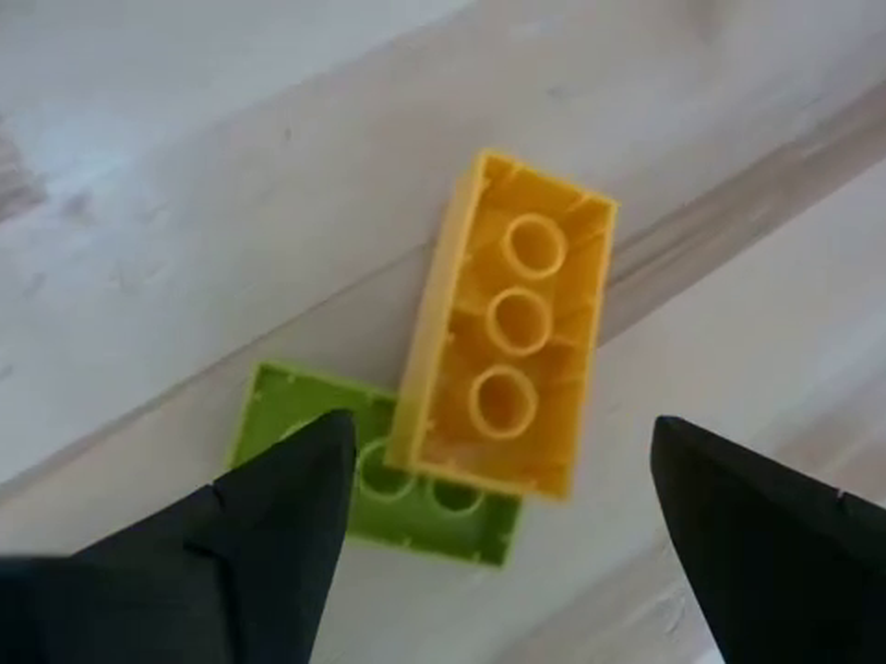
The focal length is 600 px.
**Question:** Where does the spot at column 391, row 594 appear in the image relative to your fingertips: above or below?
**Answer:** below

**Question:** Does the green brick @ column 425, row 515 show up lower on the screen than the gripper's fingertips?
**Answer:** yes

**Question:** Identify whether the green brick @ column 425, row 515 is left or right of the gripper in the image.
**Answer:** left

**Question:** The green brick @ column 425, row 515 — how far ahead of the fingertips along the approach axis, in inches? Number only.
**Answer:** 0.5

